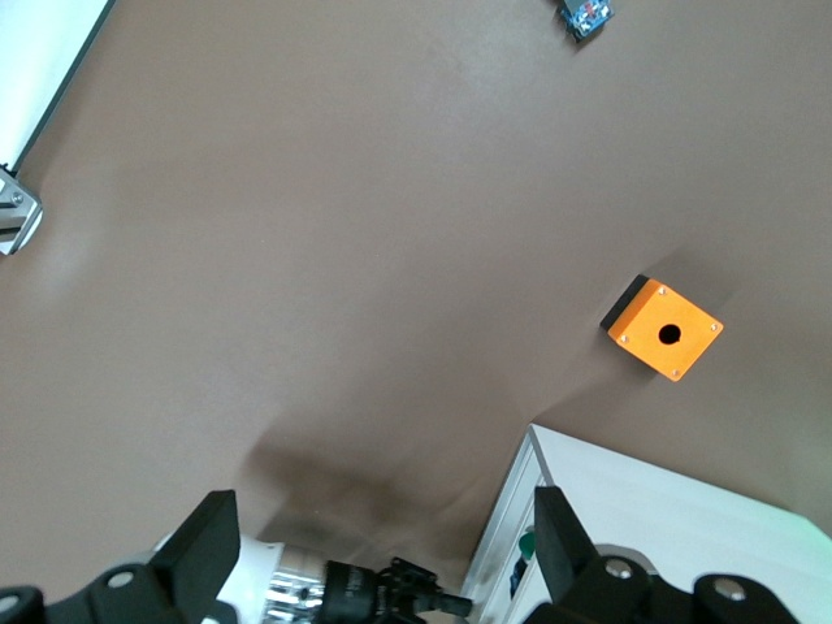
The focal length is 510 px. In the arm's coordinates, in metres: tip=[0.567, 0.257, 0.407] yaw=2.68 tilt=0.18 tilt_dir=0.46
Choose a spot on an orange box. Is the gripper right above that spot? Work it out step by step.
Orange box: pixel (654, 324)
Going straight down, the gripper lands at: (445, 274)
Error right in the image ≈ 0.208 m
Error up in the image ≈ -0.036 m
Image right, in the arm's axes = (cos(yaw), sin(yaw)) = (cos(2.68), sin(2.68)) = (-0.895, 0.445)
Image up, in the arm's axes = (-sin(yaw), cos(yaw)) = (-0.445, -0.895)
Move = error right * image right + error up * image up = 0.208 * (-0.895, 0.445) + (-0.036) * (-0.445, -0.895) = (-0.170, 0.125) m
Target = tip + move = (0.567, 0.257) + (-0.170, 0.125) = (0.397, 0.382) m
Length of the move = sqrt((-0.170)^2 + 0.125^2) = 0.211 m
Lined up (within 0.02 m)? 0.211 >= 0.02, so no
